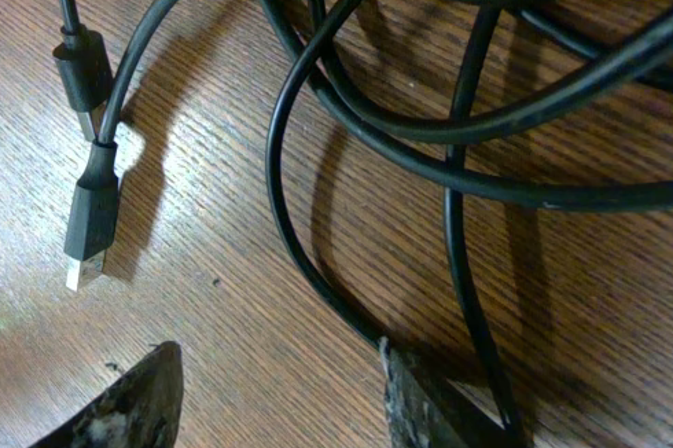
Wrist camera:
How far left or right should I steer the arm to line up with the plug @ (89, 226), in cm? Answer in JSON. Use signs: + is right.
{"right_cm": -5.8}

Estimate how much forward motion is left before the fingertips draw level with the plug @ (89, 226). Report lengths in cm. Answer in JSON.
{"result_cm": 4.2}

